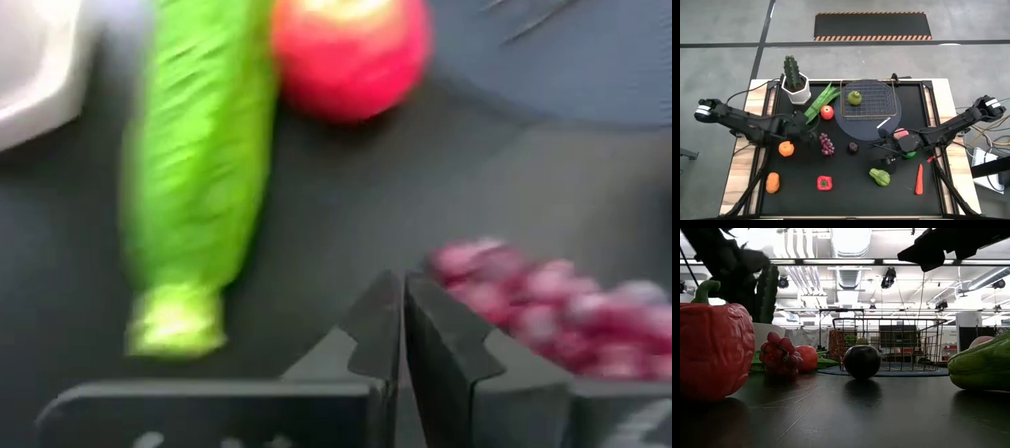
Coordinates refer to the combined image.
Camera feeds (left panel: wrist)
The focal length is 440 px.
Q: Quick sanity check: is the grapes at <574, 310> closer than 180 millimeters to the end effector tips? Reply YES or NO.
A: YES
